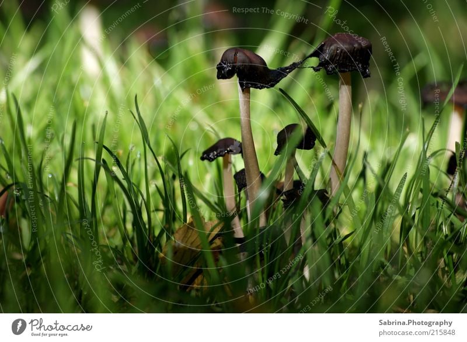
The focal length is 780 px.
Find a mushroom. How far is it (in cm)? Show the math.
Position in the image: (247, 80)
Edges: (247, 51), (260, 226)
Size in pixels = √((260 − 247)² + (226 − 51)²) = 175 px
Real size ≈ 8.2 cm
Depth = focal length × real size ÷ size in pixels = 780 × 8.2 ÷ 175 = 36.5 cm
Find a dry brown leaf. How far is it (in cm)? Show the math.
Position in the image: (190, 243)
Edges: (162, 262), (222, 223)
Size in pixels = √((222 − 162)² + (262 − 223)²) = 72 px
Real size ≈ 3.7 cm
Depth = focal length × real size ÷ size in pixels = 780 × 3.7 ÷ 72 = 40.1 cm
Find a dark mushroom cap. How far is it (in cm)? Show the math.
Position in the image: (250, 69)
Edges: (218, 63), (288, 74)
Size in pixels = √((288 − 218)² + (74 − 63)²) = 71 px
Real size ≈ 3.2 cm
Depth = focal length × real size ÷ size in pixels = 780 × 3.2 ÷ 71 = 35.2 cm
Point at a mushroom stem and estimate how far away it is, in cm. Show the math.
Position in the image: (250, 153)
Edges: (239, 84), (259, 225)
Size in pixels = √((259 − 239)² + (225 − 84)²) = 142 px
Real size ≈ 6.9 cm
Depth = focal length × real size ÷ size in pixels = 780 × 6.9 ÷ 142 = 37.9 cm
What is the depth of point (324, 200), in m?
0.386
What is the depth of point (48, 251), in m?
0.398
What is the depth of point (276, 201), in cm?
40.6
